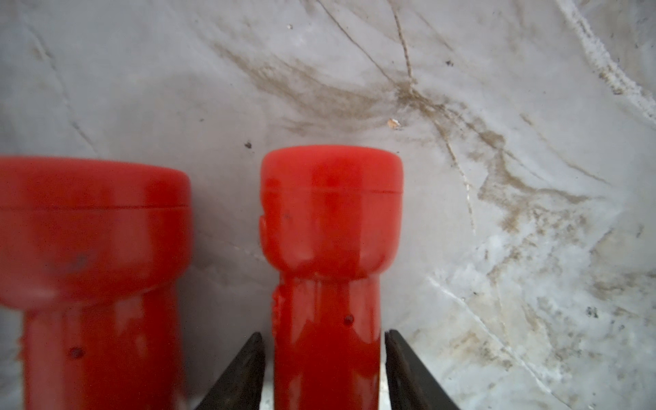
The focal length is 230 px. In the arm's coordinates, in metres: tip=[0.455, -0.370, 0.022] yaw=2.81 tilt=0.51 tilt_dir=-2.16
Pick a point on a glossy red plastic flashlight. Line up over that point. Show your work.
Glossy red plastic flashlight: at (319, 359)
Where the gripper would land: (324, 343)
Error right in the picture ~ -0.006 m
Error up in the picture ~ 0.012 m (measured in the arm's xy plane; from this camera angle, the point appears below the landing spot)
Picture right, in the arm's axes = (cos(yaw), sin(yaw)) = (cos(2.81), sin(2.81)) = (-0.946, 0.326)
Picture up, in the arm's axes = (-sin(yaw), cos(yaw)) = (-0.326, -0.946)
Move = error right * picture right + error up * picture up = -0.006 * (-0.946, 0.326) + 0.012 * (-0.326, -0.946) = (0.002, -0.013) m
Goal = tip + move = (0.455, -0.370) + (0.002, -0.013) = (0.457, -0.383) m
Length of the move = sqrt(0.002**2 + (-0.013)**2) = 0.013 m
Lined up before moving (within 0.02 m)? 0.013 < 0.02, so yes
